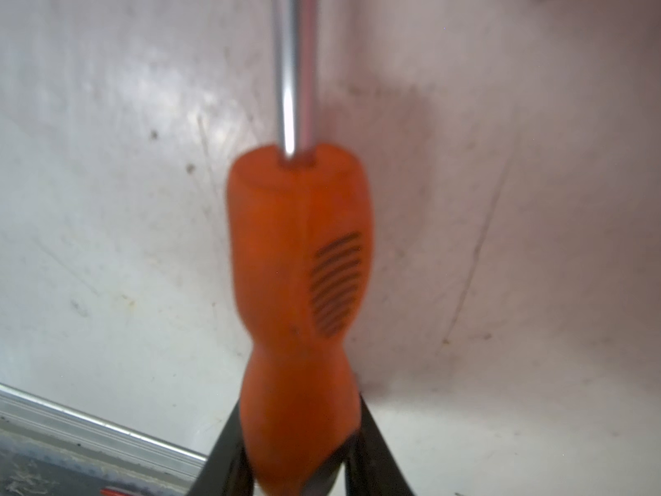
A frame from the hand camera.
Input: Tell me if the surface at x=373, y=270 is beyond 0.03 metres from the camera. Answer yes or no.
Output: Yes
Input: Which is the more distant of the surface at x=493, y=61 and the surface at x=503, y=403?
Output: surface at x=503, y=403
Input: Need depth of the surface at x=229, y=342 from the camera. (in meters)
Output: 0.084
Input: What is the distance between the camera and the surface at x=116, y=263 in meters?
Output: 0.067
